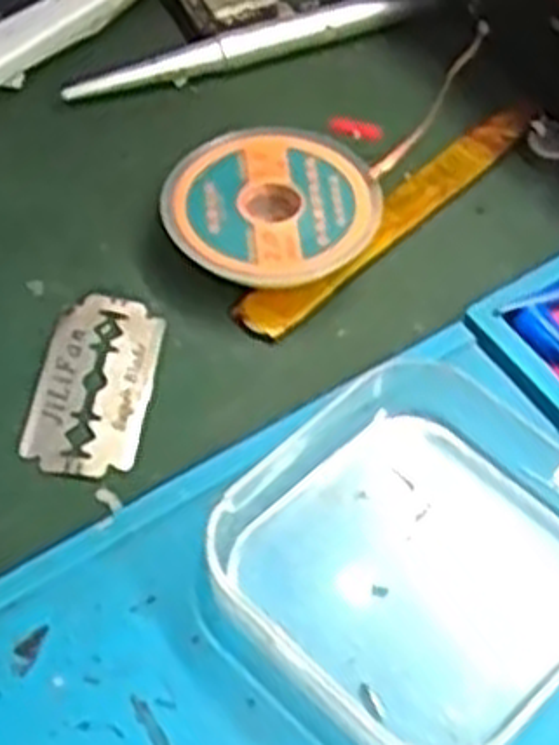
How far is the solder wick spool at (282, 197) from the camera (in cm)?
26.4
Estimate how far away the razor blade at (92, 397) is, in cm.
24.4
